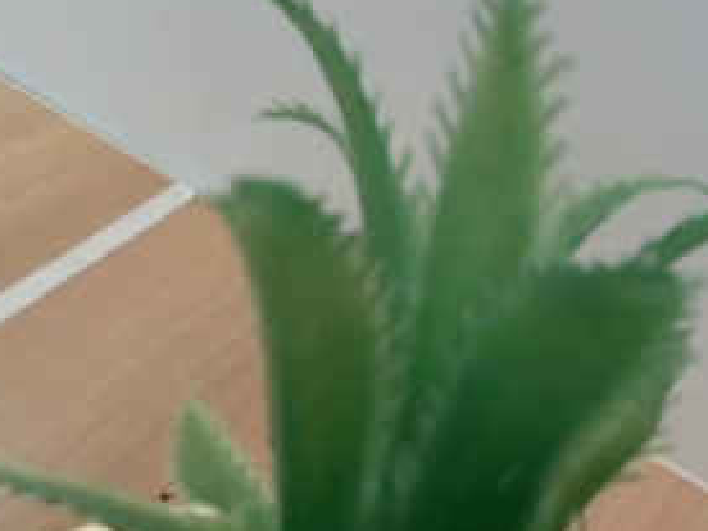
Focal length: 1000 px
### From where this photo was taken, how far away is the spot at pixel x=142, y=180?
The spot at pixel x=142, y=180 sits 43.9 cm from the camera.

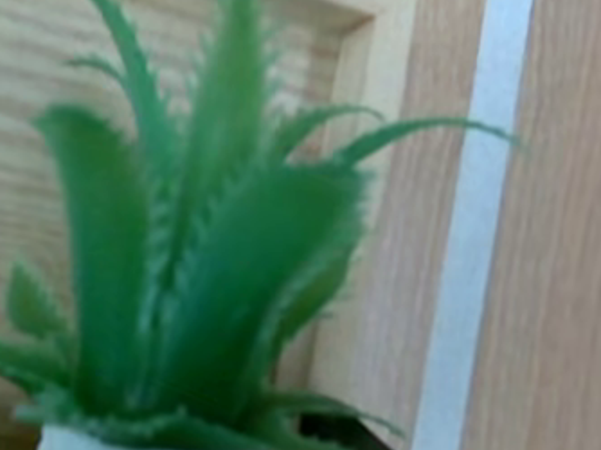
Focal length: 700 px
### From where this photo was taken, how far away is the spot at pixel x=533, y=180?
The spot at pixel x=533, y=180 sits 17.0 cm from the camera.

